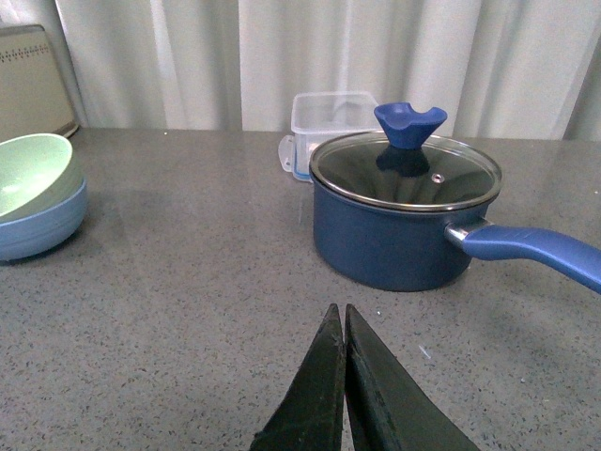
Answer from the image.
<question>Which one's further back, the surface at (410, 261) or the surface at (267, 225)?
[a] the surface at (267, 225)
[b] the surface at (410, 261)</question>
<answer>[a] the surface at (267, 225)</answer>
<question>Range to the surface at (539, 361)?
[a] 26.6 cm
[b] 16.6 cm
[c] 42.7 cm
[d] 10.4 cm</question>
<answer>[a] 26.6 cm</answer>
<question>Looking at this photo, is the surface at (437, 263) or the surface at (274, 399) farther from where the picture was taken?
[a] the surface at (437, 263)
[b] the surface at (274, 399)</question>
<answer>[a] the surface at (437, 263)</answer>
